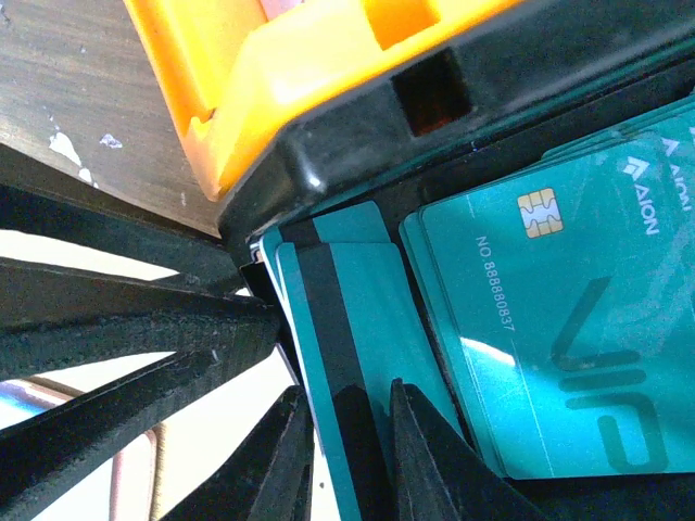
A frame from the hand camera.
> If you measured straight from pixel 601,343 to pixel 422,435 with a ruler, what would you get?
67 mm.
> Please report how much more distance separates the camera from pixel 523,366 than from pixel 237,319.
26 mm.
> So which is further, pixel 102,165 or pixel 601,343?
Pixel 102,165.
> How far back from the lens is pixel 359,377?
91 mm.
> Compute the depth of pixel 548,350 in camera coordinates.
112 mm.
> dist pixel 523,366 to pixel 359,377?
52 mm.
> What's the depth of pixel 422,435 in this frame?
66 mm.
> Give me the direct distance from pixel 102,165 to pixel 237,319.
93 mm.
